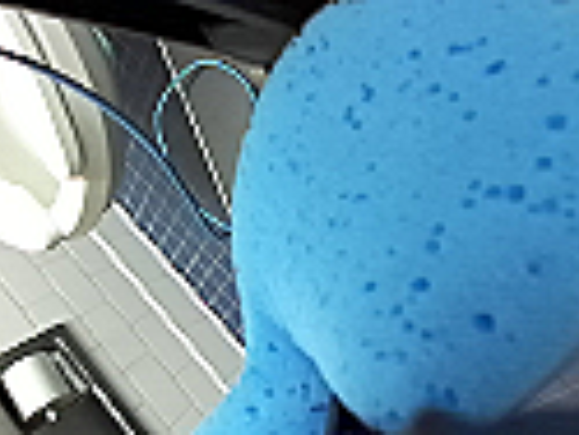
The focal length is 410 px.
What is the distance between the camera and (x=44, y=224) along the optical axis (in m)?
0.567

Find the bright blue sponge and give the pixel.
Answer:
(460, 219)

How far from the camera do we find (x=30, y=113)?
1.964ft

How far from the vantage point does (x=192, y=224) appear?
983 millimetres

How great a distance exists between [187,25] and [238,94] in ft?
0.740

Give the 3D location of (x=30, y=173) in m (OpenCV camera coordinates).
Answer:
(-0.369, -0.063, 0.590)

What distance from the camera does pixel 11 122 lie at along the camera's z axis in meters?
0.615

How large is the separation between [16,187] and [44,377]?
0.432 metres

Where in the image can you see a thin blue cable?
[159,122]

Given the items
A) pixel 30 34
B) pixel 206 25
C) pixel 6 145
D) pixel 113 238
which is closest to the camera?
pixel 206 25

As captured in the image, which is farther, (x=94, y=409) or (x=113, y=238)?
(x=113, y=238)

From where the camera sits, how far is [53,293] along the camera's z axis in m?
0.922

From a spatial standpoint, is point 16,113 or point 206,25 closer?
point 206,25

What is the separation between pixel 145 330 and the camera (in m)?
0.958

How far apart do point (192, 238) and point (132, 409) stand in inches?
15.32

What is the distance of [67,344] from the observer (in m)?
0.868

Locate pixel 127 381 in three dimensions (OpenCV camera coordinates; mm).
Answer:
(-346, 353, 875)

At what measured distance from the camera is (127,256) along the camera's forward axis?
1053mm

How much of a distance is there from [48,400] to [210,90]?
0.704 m
